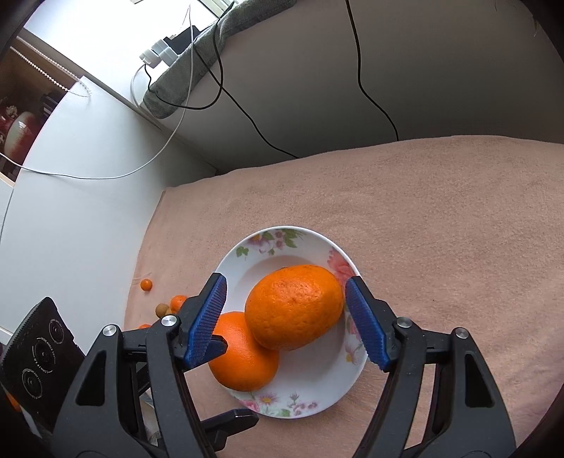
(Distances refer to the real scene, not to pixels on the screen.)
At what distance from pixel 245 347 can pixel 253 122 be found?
383mm

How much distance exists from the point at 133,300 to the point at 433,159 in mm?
600

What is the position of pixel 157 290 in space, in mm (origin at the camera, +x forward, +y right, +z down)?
(350, -241, 130)

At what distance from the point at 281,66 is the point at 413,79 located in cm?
19.6

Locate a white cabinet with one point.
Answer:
[71,211]

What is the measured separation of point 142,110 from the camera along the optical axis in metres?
0.404

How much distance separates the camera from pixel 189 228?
1.164ft

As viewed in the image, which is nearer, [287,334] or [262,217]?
[287,334]

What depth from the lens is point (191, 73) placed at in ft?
0.905

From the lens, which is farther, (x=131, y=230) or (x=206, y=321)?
(x=131, y=230)

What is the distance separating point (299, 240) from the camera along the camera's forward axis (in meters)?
0.190

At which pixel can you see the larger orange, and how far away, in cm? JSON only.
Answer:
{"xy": [294, 307], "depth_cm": 12.0}

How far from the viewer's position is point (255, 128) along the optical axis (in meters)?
0.410

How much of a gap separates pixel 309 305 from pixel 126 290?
49.4cm

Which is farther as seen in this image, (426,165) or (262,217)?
(262,217)

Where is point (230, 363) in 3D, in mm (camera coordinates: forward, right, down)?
(136, -41, 107)

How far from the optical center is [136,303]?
0.386 meters

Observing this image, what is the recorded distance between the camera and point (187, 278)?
30.9 centimetres

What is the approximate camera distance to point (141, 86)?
15.03 inches

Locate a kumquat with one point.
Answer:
(178, 302)

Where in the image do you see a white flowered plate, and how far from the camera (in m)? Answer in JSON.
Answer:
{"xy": [317, 391], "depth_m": 0.130}
